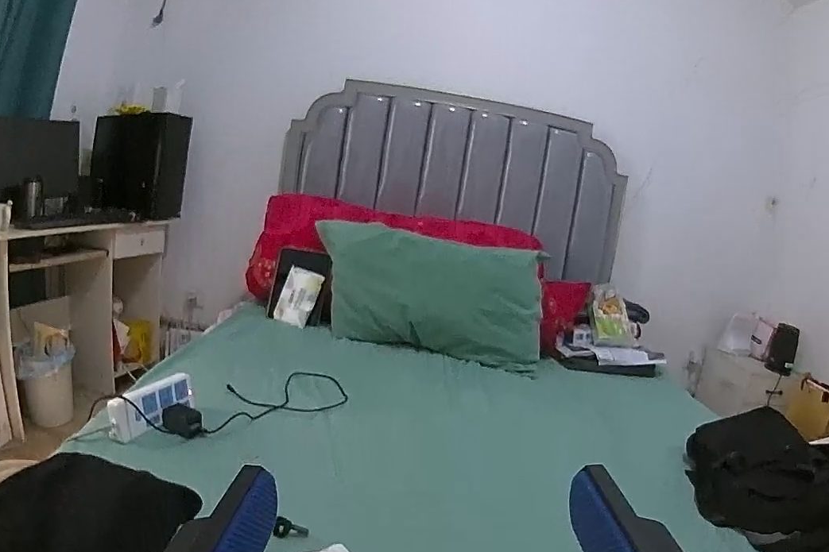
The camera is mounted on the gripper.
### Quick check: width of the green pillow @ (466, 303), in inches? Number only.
12.6

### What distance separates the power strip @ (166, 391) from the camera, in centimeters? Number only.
77.4

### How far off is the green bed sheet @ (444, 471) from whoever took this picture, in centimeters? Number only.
80.6

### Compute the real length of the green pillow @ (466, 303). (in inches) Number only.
24.4

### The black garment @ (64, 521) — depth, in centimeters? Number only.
38.9

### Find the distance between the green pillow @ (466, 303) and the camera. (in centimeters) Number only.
138.4

